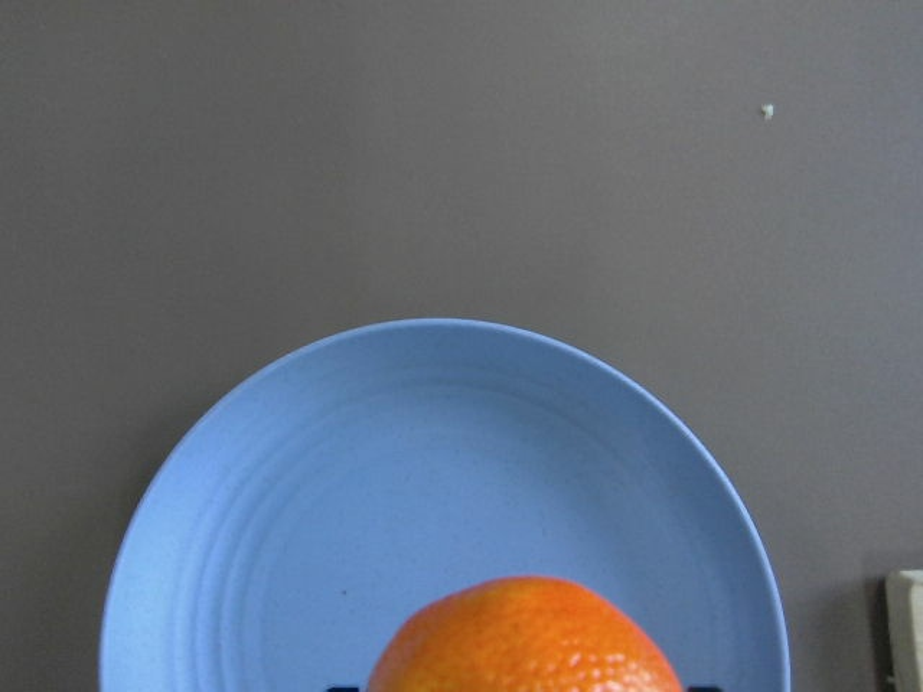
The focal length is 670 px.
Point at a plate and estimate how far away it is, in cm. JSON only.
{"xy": [431, 475], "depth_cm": 24.5}
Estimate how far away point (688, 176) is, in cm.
26.2
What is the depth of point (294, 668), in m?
0.237
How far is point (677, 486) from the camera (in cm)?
23.0
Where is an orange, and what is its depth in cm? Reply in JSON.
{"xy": [528, 637], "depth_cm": 13.2}
